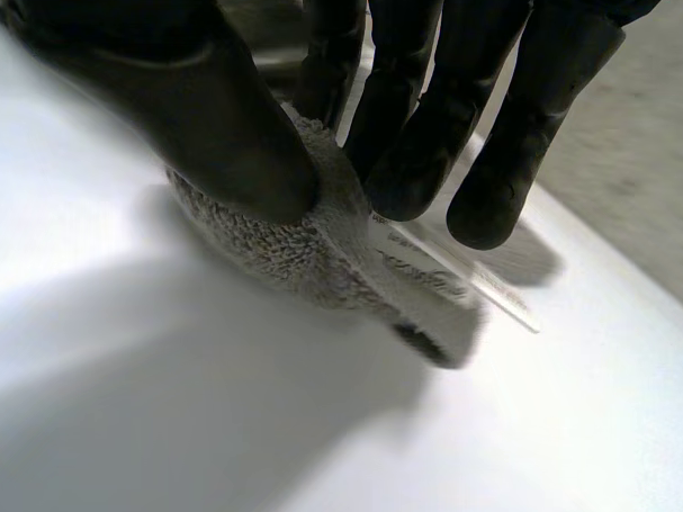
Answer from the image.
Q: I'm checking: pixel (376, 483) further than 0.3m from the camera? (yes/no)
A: No.
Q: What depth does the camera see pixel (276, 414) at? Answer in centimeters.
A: It's 13.7cm away.
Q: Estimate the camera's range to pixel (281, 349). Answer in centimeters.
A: Pixel (281, 349) sits about 15.6cm away.
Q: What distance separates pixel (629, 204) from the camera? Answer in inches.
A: Maybe 23.9in.
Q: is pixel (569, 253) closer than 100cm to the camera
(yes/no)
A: Yes.
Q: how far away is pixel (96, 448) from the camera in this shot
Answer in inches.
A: Roughly 4.3in.
